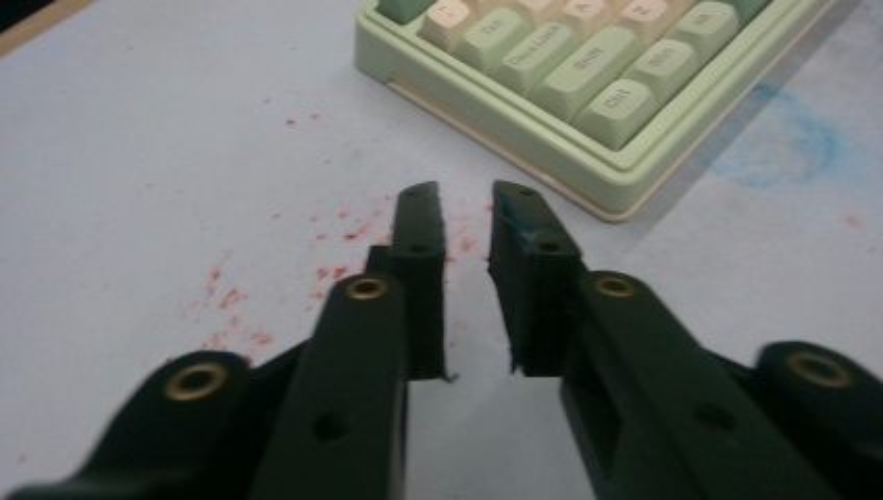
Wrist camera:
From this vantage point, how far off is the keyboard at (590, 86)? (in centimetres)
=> 14.9
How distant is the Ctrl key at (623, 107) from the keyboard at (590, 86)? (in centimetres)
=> 1.4
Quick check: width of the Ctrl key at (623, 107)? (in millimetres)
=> 23
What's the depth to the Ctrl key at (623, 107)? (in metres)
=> 0.141
